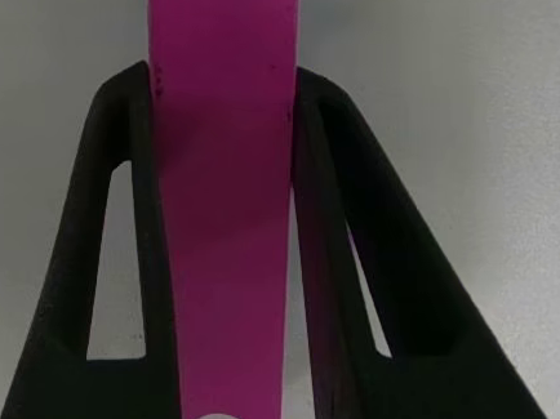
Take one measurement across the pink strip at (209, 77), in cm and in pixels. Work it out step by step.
True size ≈ 1.9 cm
Edges: (151, 77), (294, 77)
Apparent size = 294 − 151 = 143 px
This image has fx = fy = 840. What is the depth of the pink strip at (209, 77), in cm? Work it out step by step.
Depth = focal length × true size ÷ apparent size = 840 × 1.9 ÷ 143 = 11.2 cm
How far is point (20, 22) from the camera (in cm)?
13.9
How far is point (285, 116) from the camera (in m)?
0.115
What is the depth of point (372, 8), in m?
0.133
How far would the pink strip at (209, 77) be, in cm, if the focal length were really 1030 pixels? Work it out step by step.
Depth = focal length × true size ÷ apparent size = 1030 × 1.9 ÷ 143 = 13.7 cm
